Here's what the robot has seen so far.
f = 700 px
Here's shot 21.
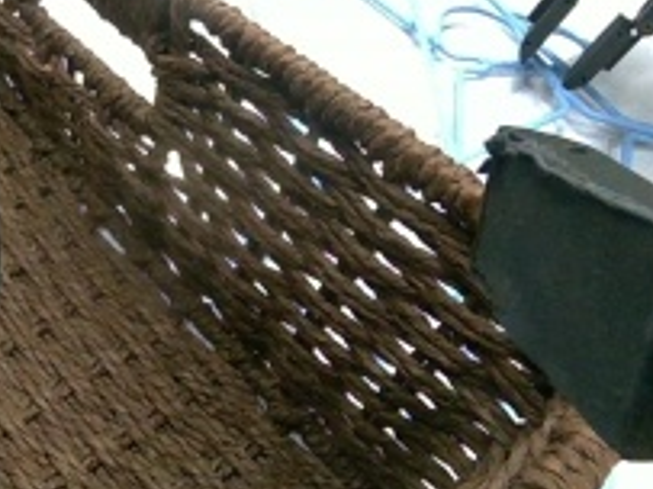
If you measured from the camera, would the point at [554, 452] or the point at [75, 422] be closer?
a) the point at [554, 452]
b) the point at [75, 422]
a)
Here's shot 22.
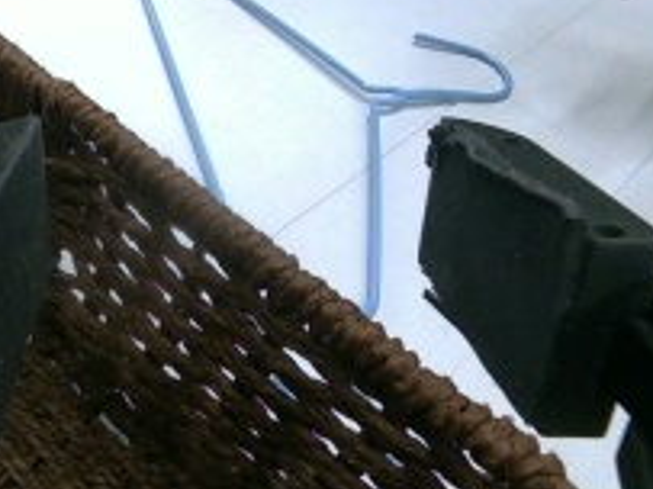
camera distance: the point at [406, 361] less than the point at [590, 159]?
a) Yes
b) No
a)
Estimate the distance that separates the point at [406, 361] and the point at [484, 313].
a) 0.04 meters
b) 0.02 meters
a)
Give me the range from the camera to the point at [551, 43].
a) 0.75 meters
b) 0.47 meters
b)
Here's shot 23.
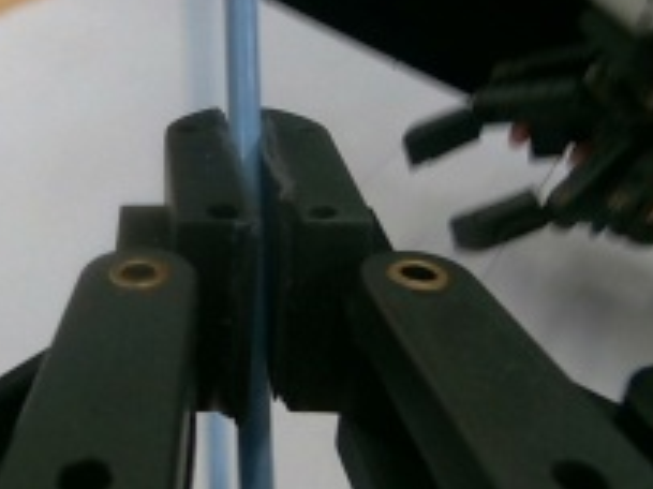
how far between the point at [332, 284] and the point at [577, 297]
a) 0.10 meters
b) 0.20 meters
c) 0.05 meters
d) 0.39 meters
d)
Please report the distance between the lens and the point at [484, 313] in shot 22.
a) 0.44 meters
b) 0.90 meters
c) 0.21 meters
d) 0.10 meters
d)
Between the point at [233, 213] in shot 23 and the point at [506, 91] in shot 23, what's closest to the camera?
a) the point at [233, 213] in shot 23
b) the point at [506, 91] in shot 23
a)
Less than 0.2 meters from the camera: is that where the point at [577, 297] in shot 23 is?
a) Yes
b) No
b)
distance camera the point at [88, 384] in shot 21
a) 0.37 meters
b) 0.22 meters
b)
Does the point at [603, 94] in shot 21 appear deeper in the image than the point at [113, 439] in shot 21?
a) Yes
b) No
a)
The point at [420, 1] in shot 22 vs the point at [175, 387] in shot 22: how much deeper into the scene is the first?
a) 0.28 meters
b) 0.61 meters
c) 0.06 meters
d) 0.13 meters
a)
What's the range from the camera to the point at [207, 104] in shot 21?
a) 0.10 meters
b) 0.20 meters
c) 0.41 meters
b)
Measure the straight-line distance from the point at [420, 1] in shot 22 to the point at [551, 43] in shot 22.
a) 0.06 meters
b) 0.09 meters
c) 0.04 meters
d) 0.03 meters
b)
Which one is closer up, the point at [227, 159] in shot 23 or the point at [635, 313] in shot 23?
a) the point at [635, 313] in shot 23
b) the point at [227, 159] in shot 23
b)
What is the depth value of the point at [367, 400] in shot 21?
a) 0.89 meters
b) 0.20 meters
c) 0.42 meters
b)
